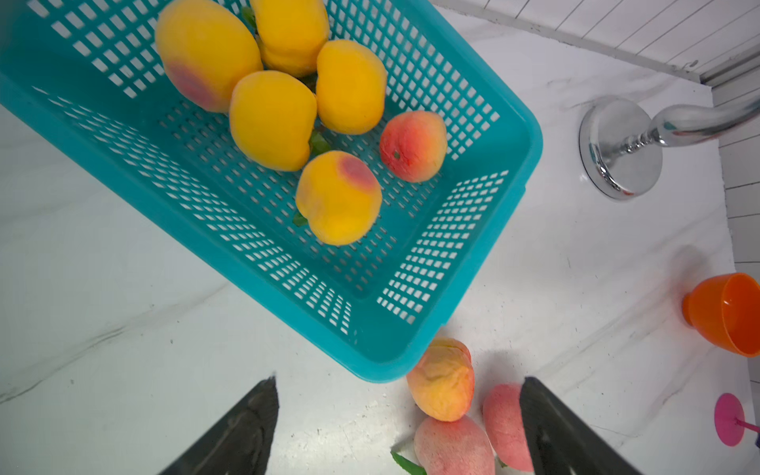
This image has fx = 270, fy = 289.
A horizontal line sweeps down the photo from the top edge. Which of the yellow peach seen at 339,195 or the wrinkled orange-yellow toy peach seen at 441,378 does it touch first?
The yellow peach.

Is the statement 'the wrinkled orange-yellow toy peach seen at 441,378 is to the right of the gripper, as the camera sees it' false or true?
True.

